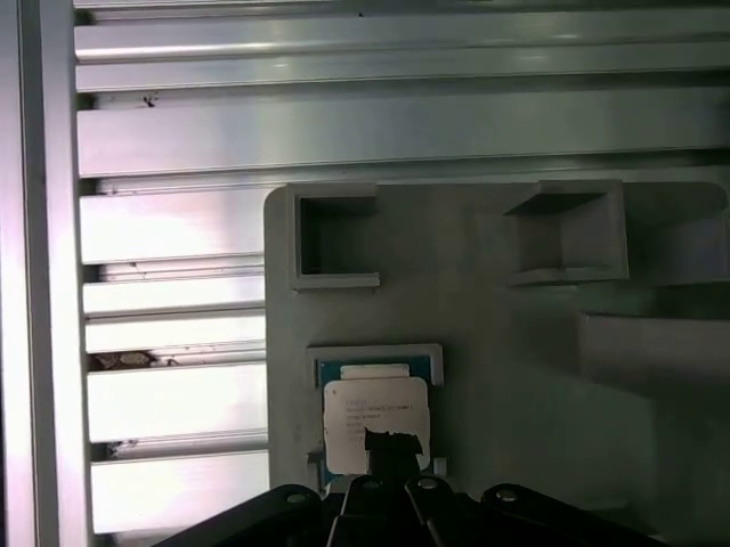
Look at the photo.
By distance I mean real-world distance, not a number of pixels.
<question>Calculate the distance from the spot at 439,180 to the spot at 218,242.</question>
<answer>around 106 millimetres</answer>
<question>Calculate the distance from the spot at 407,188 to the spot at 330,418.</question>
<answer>around 105 millimetres</answer>
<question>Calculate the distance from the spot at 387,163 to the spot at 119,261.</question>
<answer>around 130 millimetres</answer>
